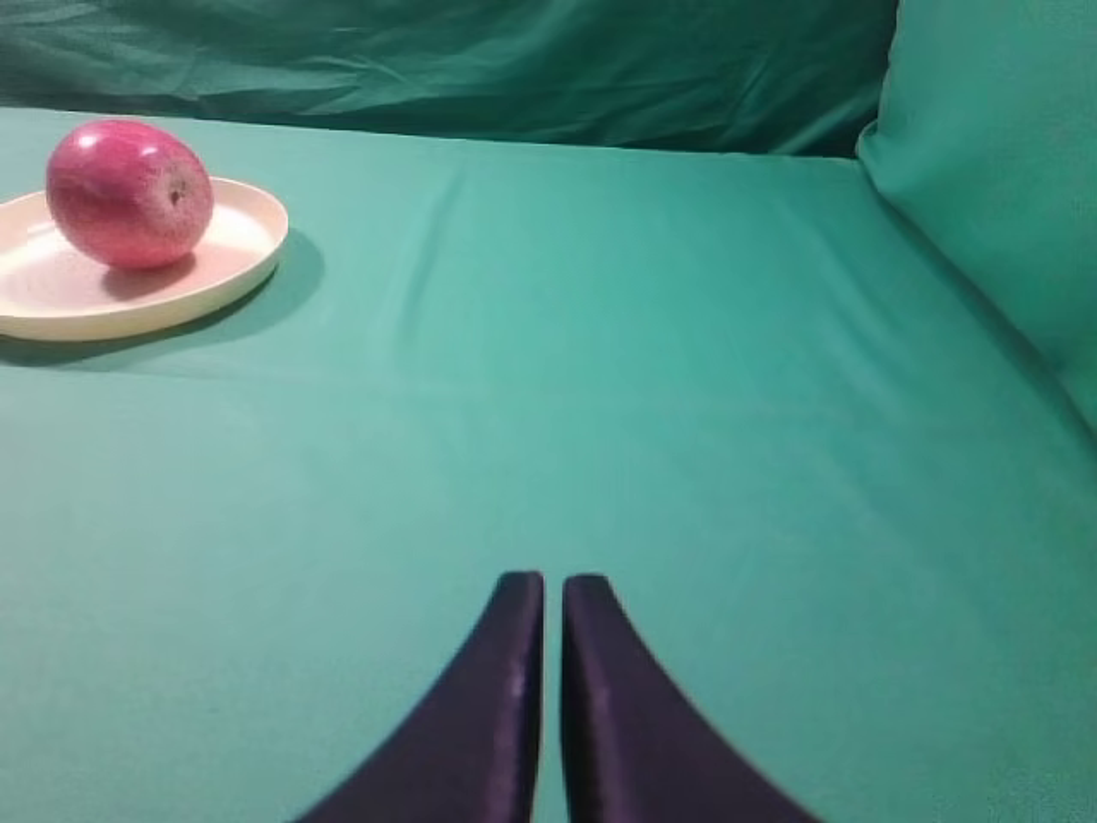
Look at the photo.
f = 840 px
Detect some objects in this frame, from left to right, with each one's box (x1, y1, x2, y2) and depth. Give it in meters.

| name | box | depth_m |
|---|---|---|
| beige plate | [0, 178, 288, 341] | 0.469 |
| red apple | [46, 120, 213, 269] | 0.441 |

